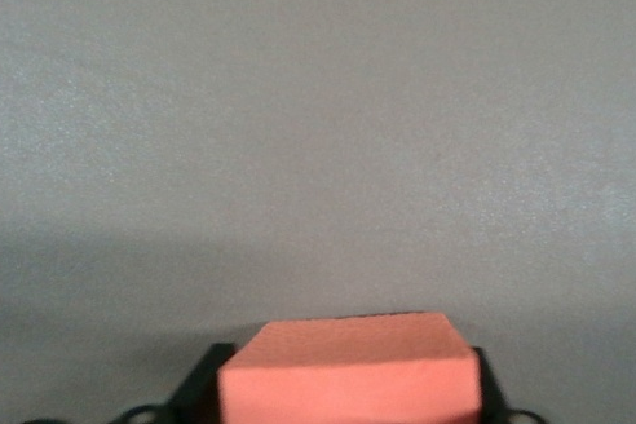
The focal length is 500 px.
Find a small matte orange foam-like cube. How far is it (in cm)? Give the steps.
Pixel: (350, 409)
Opposite edges: (221, 406), (480, 406)
Apparent size = 480 − 221 = 259 px
Physical size ≈ 6.0 cm
Depth = focal length × physical size ÷ apparent size = 500 × 6.0 ÷ 259 = 11.6 cm
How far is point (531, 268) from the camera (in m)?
0.176
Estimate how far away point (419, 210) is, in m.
0.174
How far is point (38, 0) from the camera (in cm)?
16.7
